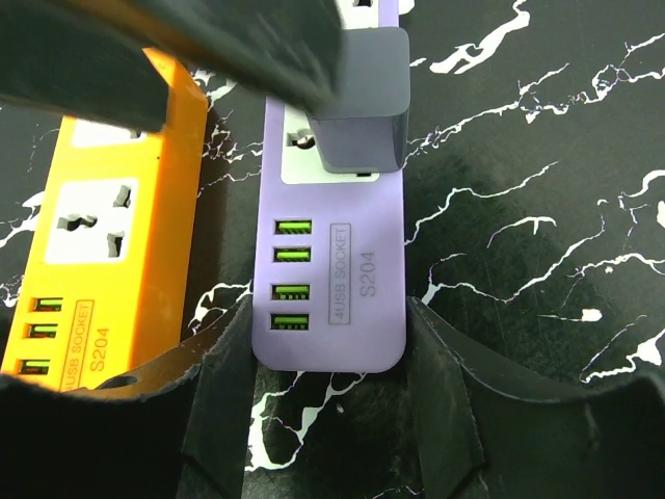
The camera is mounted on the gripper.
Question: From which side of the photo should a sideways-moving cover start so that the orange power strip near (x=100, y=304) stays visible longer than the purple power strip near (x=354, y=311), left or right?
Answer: right

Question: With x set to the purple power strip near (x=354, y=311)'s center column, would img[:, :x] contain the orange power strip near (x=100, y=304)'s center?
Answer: yes

